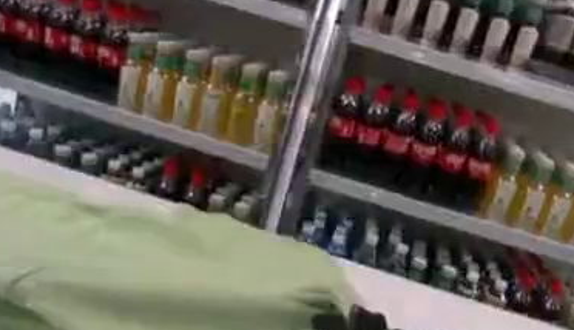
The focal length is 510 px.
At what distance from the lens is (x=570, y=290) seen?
129.2cm

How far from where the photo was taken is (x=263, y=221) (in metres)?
1.229

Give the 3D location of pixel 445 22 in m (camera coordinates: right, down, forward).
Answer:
(0.381, -0.341, 1.232)

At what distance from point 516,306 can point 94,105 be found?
46.47 inches

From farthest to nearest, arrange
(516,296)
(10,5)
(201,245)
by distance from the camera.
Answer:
1. (10,5)
2. (516,296)
3. (201,245)

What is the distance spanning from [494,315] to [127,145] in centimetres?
128.7

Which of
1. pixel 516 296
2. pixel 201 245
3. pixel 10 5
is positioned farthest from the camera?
pixel 10 5

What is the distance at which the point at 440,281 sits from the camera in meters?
1.253

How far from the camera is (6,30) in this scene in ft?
4.547

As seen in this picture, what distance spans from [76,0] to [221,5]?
1.237ft

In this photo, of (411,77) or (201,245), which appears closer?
(201,245)

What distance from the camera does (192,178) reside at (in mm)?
1386

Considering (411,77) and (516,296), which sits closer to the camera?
(516,296)

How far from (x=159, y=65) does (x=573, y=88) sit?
101.4 centimetres

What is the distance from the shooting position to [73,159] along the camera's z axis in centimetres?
142.0

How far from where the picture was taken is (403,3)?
1.236 metres

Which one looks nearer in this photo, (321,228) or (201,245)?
(201,245)

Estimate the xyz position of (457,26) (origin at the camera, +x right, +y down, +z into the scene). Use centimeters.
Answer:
(40.9, -32.8, 122.1)

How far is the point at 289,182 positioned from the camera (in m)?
1.215

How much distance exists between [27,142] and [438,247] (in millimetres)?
1155

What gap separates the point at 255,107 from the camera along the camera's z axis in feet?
4.301

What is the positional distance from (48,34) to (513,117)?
1278 mm

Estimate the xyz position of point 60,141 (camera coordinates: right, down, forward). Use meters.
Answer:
(-0.613, -0.061, 1.468)
